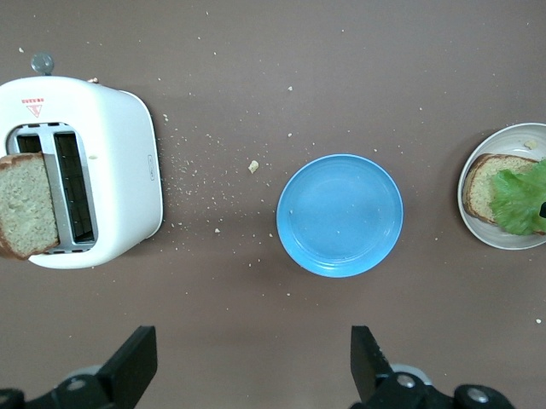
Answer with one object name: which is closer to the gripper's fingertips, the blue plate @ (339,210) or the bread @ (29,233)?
The bread
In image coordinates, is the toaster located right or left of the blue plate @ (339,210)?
Left
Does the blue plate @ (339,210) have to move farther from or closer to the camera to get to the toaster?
Closer
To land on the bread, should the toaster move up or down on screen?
Down
